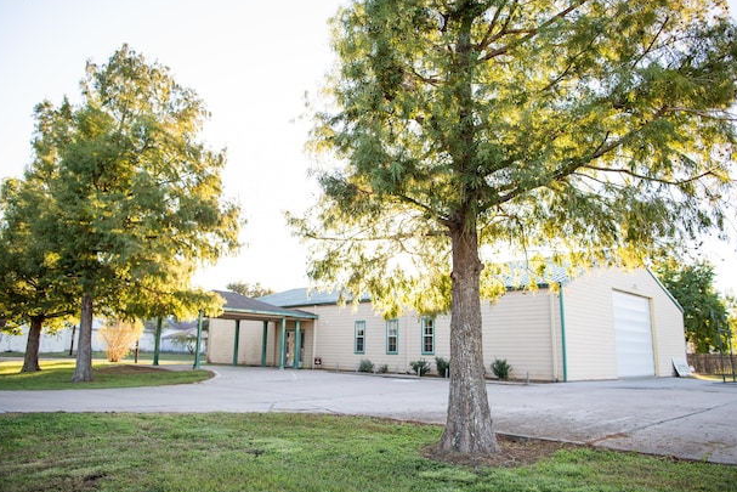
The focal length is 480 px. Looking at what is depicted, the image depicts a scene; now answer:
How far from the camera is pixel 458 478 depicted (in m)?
4.68

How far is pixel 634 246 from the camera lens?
19.3ft

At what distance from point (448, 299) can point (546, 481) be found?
3723 mm

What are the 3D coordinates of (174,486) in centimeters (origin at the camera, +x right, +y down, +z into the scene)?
(-162, 201, 404)

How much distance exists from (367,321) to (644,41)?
66.3 ft

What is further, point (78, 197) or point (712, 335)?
point (712, 335)

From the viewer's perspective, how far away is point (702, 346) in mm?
35426

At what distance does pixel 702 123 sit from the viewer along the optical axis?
5.39 meters

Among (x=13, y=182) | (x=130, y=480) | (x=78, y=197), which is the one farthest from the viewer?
(x=13, y=182)

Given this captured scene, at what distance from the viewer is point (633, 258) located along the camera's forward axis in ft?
20.7

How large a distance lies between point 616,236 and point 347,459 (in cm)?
405

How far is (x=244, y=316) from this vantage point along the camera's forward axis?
25270 millimetres

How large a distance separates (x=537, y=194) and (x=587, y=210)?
872 millimetres

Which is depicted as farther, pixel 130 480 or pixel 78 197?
pixel 78 197

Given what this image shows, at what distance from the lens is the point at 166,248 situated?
14.3 meters

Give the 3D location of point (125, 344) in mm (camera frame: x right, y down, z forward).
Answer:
(-13133, 5322, 26224)

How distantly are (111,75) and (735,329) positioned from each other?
46151 mm

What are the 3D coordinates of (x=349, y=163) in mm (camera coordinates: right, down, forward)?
(-257, -1092, 6387)

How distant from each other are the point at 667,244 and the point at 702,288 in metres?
36.5

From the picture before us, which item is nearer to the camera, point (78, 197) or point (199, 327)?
point (78, 197)

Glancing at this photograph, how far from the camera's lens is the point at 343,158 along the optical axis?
6.48 metres

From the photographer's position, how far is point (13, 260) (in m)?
17.2

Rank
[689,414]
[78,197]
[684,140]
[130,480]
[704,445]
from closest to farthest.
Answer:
[130,480] → [684,140] → [704,445] → [689,414] → [78,197]
